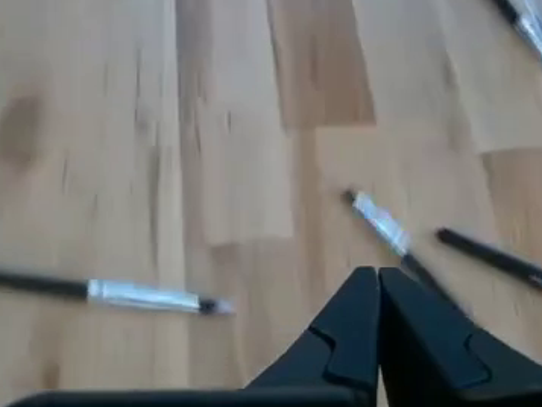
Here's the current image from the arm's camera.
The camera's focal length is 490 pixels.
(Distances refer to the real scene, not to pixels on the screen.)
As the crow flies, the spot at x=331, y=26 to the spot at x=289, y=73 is 3.6 cm.
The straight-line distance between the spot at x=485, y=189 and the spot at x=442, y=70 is 6.5 cm.
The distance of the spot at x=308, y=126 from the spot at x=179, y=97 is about 5.9 cm.
